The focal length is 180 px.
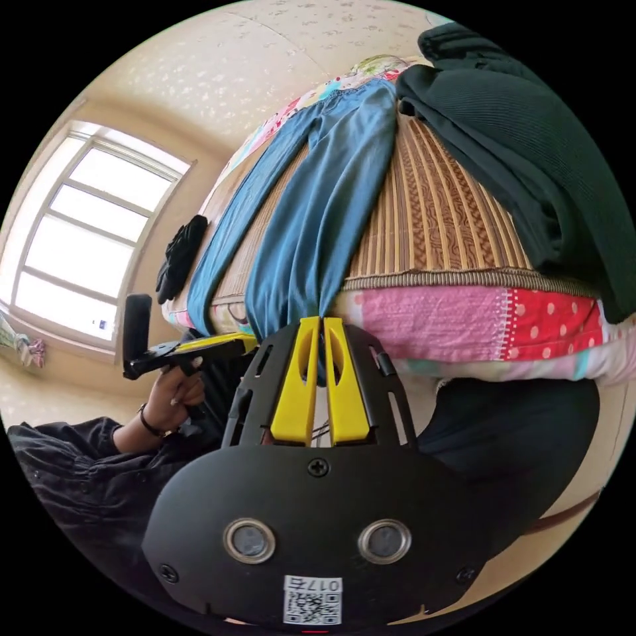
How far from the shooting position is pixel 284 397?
2.77 inches

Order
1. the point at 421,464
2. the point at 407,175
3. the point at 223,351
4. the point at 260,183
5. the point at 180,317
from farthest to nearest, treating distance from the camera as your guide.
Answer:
1. the point at 180,317
2. the point at 260,183
3. the point at 223,351
4. the point at 407,175
5. the point at 421,464

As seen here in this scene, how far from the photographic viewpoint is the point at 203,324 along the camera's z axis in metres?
0.295

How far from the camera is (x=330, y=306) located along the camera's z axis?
0.148 m

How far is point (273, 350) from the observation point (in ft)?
0.301

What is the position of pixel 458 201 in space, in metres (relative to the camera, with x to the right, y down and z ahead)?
(0.101, -0.088, 0.092)

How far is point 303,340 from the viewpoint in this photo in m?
0.100

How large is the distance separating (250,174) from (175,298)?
474 mm

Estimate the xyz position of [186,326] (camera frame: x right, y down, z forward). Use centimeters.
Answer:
(-36.6, 0.3, 44.0)

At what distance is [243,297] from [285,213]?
0.379 feet

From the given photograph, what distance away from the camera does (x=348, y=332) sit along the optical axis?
10.5 centimetres

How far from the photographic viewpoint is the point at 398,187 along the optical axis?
0.124 metres

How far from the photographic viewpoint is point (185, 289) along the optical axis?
0.471 metres

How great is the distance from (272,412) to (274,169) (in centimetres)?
40.6

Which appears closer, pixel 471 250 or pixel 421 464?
pixel 421 464

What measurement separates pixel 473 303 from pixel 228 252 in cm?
32.2

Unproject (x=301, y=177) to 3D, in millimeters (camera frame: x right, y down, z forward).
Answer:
(-23, -191, 196)

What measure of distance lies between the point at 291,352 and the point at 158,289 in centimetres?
70.6

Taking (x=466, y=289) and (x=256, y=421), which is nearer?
(x=256, y=421)

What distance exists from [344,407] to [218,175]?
1799mm

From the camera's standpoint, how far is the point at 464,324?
0.297 feet

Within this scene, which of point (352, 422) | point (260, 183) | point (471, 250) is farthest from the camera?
point (260, 183)
